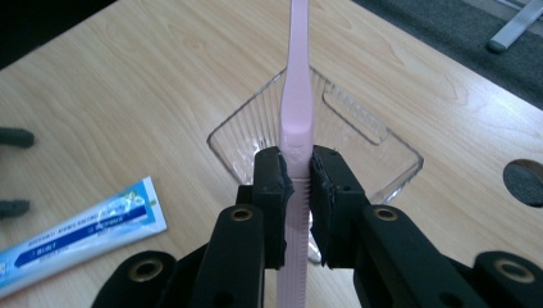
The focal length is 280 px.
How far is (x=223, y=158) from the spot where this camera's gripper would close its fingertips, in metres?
0.100

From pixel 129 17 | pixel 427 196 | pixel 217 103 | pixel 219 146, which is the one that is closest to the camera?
pixel 219 146

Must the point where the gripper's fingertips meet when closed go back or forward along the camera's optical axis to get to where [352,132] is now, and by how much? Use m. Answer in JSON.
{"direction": "forward", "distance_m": 0.094}

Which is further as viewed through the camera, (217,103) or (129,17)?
(129,17)

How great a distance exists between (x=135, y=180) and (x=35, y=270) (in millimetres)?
109

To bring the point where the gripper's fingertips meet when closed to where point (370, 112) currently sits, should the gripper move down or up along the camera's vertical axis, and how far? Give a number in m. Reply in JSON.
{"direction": "up", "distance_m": 0.053}

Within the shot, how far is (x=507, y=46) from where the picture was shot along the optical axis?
1.047m

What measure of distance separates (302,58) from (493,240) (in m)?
0.262

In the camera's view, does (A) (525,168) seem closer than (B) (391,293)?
No

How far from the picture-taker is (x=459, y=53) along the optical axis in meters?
1.084

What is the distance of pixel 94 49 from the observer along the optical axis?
0.380 m

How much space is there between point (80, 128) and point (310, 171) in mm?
334

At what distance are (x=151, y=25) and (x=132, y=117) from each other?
5.99 inches

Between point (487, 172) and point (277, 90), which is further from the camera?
point (487, 172)

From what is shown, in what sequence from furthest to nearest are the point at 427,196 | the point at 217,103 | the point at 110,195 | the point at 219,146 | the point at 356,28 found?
1. the point at 356,28
2. the point at 217,103
3. the point at 110,195
4. the point at 427,196
5. the point at 219,146

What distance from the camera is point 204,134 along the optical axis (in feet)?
1.028

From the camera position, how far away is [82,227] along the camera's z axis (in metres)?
0.252

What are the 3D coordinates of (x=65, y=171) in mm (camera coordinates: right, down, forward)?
(-228, 20, 307)

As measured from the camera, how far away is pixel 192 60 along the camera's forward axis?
35.9cm

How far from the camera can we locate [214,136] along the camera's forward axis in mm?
191

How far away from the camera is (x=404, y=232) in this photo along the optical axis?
63mm

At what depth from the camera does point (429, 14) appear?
117.6cm

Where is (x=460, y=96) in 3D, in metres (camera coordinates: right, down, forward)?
(0.214, -0.064, 0.312)

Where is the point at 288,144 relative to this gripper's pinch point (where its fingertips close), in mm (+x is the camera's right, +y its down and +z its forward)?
(-3, -10, -16)

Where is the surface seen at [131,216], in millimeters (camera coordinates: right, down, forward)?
(-133, 60, 265)

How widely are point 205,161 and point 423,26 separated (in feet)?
4.039

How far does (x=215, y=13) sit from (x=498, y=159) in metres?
0.387
